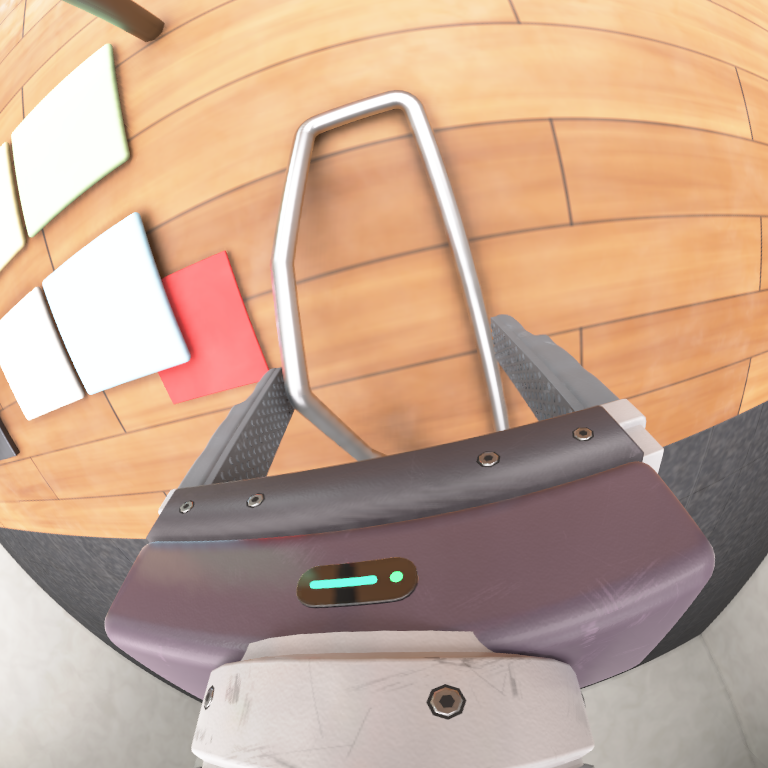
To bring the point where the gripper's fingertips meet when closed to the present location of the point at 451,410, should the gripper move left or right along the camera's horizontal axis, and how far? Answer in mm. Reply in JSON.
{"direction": "right", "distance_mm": 45}

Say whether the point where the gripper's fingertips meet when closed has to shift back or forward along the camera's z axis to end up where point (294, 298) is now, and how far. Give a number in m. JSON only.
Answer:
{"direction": "back", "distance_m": 0.023}

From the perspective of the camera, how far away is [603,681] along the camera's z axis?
3.243 meters

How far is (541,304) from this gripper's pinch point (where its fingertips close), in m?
0.110

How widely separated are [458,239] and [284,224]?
94 millimetres

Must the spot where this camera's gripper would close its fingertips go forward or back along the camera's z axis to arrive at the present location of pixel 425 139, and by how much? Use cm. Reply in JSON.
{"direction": "back", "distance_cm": 2.6}

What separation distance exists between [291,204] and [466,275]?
0.103 m

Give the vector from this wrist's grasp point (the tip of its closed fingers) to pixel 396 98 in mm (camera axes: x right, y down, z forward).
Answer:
(4, -141, -36)

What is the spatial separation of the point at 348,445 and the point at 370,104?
7.43 inches

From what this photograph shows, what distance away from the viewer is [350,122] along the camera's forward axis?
16.0 cm

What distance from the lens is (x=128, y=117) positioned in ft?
0.491

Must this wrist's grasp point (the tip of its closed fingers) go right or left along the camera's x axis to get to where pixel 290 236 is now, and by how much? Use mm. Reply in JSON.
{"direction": "left", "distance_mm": 48}

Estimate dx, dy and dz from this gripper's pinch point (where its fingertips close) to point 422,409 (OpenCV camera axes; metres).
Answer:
(0.024, 0.029, 0.061)

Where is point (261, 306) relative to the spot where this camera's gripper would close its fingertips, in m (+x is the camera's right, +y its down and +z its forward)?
(-0.080, -0.038, 0.029)

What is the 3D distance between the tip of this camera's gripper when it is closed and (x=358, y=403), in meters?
0.067

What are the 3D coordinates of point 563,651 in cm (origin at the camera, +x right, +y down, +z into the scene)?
(2.4, 3.6, 3.5)

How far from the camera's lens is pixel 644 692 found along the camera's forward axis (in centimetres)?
276.7

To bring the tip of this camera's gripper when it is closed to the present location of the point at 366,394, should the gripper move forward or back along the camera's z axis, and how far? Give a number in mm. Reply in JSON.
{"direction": "forward", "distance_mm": 56}

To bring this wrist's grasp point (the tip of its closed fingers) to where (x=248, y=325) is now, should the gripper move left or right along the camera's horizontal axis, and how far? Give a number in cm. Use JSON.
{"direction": "left", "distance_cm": 8.9}

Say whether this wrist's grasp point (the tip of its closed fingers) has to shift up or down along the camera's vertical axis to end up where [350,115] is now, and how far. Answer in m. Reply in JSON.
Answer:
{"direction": "up", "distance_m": 0.133}
